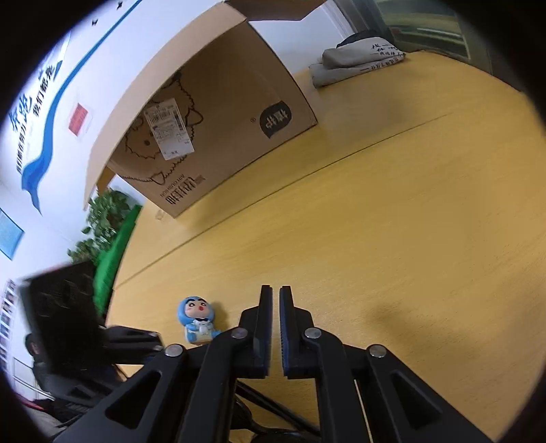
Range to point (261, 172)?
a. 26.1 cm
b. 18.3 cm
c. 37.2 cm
c

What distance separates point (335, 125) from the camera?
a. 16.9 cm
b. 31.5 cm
b

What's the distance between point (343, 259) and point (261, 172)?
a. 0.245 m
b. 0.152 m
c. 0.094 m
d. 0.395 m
a

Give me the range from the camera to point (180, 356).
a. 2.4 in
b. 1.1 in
a

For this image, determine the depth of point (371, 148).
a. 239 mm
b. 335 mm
a

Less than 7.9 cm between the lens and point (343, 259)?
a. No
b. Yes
a

